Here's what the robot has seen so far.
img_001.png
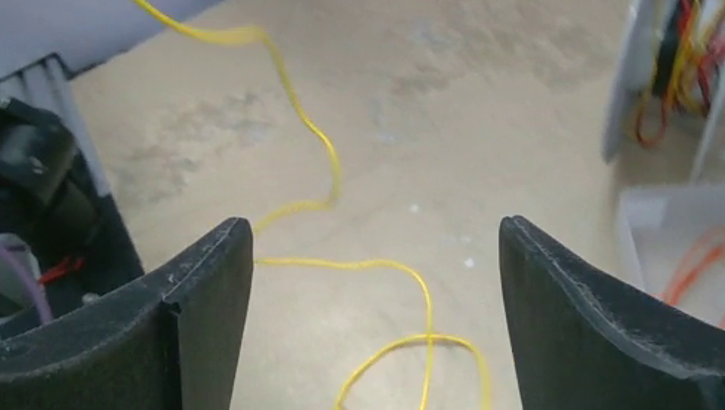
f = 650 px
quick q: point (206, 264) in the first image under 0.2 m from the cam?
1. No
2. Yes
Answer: 2
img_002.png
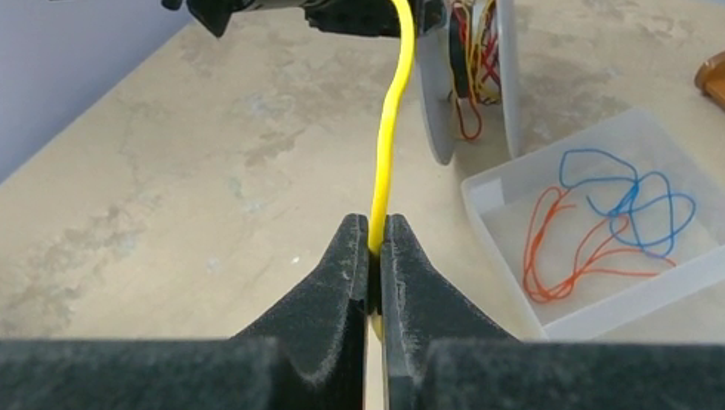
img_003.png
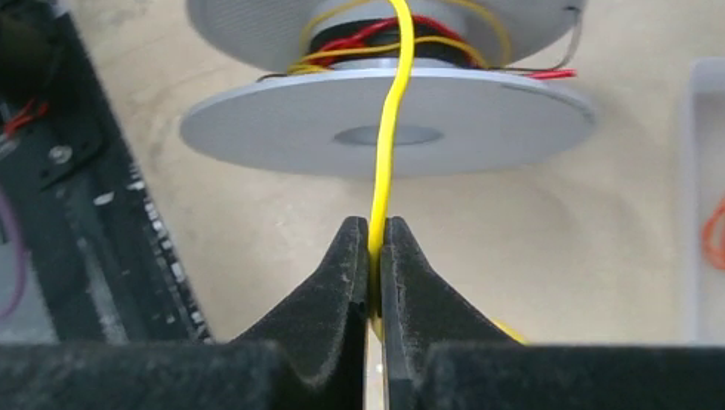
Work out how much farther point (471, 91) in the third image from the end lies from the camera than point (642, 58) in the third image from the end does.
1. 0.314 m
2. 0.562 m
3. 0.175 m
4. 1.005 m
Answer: 3
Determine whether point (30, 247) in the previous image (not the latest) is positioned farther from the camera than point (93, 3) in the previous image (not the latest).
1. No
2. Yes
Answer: 1
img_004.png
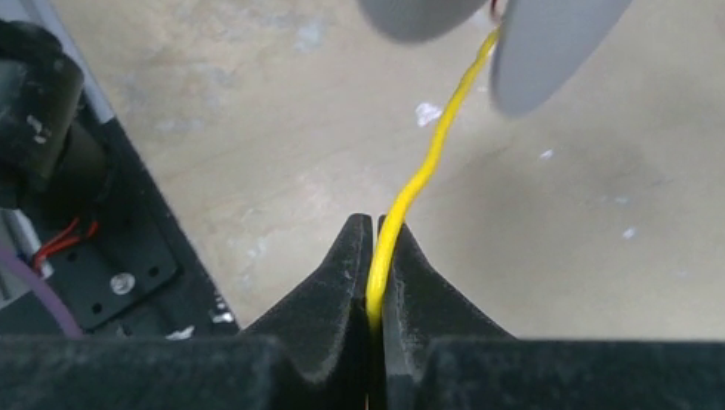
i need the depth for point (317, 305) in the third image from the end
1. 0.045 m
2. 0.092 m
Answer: 2
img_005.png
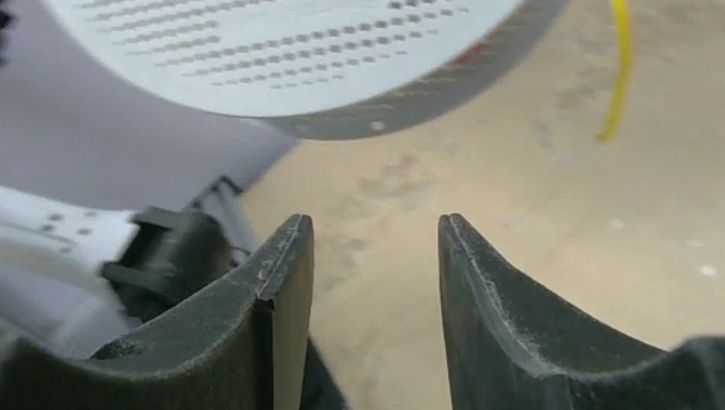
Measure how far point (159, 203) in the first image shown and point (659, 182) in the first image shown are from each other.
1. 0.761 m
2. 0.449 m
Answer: 2
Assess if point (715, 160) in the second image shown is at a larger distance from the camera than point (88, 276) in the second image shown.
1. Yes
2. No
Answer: 2
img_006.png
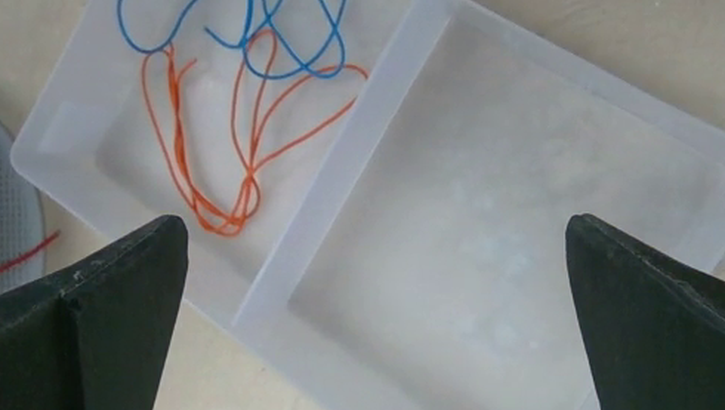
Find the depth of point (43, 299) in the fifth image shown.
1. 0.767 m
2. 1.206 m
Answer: 1
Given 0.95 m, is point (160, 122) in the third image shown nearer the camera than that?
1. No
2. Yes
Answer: 2
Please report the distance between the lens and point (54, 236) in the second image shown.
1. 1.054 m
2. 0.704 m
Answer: 2
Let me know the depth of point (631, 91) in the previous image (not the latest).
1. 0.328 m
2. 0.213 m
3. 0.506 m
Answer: 3
